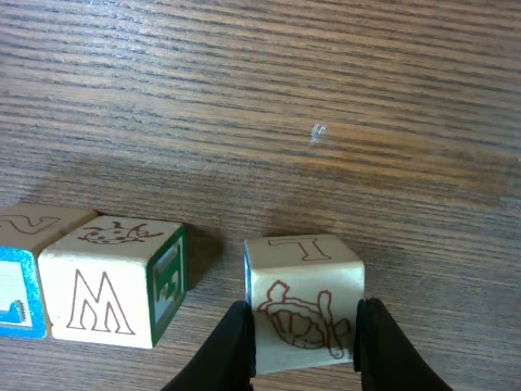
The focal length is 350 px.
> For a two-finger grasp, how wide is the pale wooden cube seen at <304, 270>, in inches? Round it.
1 inch.
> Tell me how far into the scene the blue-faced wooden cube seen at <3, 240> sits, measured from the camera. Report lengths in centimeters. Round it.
10 centimeters.
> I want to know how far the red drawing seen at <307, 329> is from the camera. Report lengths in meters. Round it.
0.09 meters.
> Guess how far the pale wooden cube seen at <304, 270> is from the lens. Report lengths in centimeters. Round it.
9 centimeters.
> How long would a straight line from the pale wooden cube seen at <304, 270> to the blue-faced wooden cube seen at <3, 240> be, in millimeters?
84 millimeters.
